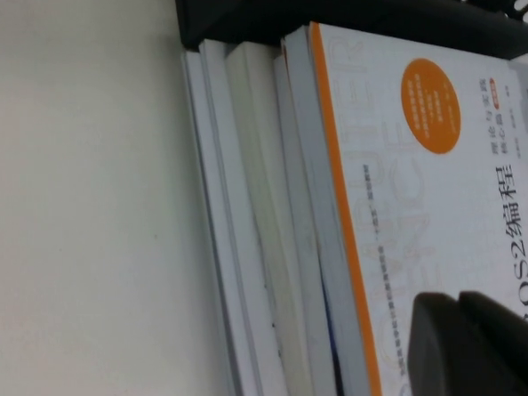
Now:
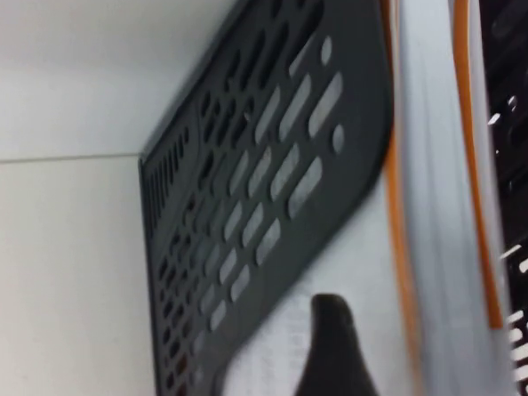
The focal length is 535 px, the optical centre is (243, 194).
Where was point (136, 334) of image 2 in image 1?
out of view
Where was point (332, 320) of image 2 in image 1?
on the gripper
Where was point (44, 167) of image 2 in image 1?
out of view
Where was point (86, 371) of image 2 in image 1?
out of view
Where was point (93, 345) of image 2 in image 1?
out of view
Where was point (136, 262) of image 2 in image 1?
out of view
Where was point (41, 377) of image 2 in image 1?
out of view
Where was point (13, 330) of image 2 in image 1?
out of view
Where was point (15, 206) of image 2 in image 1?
out of view
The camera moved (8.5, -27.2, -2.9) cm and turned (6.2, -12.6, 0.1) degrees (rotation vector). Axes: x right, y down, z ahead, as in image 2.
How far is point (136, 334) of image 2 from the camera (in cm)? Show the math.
Same point in image 1: out of view, so can't triangulate
Depth ≈ 38.1 cm
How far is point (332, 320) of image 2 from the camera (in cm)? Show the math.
Same point in image 1: it moves with the camera, so can't triangulate
Depth ≈ 9.6 cm
